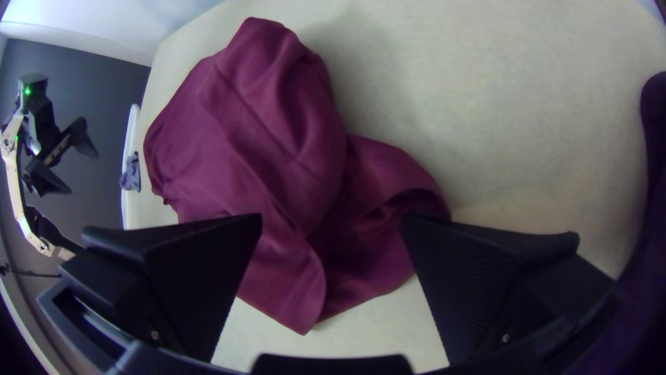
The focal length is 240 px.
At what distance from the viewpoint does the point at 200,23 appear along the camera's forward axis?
0.324 m

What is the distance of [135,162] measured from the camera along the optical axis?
1.663 ft

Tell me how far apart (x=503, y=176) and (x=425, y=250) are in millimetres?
54

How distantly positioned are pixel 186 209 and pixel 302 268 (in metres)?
0.151

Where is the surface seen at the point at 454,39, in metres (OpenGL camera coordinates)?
(0.066, 0.066, -0.107)

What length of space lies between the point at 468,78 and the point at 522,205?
0.227 ft

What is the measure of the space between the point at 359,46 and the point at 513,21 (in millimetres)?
99

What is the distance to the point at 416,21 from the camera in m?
0.120

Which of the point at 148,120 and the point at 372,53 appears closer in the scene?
the point at 372,53

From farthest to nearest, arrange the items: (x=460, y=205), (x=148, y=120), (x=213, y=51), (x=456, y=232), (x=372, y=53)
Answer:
(x=148, y=120) → (x=213, y=51) → (x=372, y=53) → (x=460, y=205) → (x=456, y=232)

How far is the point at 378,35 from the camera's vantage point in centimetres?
13.4

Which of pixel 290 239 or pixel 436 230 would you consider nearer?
pixel 436 230

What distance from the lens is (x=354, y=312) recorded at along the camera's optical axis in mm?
128

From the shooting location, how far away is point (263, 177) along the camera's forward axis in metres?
0.111

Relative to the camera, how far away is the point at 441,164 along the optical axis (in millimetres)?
110

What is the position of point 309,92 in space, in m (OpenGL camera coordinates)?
(-0.012, 0.032, -0.113)

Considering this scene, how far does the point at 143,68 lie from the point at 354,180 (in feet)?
5.374

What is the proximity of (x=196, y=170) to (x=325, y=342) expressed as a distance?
167 millimetres

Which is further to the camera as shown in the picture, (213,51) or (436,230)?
(213,51)

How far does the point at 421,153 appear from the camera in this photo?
0.116 meters

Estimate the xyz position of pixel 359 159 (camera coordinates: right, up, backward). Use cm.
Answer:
(1.2, 0.0, -11.0)

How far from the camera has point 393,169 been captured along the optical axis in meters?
0.101

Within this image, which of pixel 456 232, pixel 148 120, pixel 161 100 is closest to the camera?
pixel 456 232
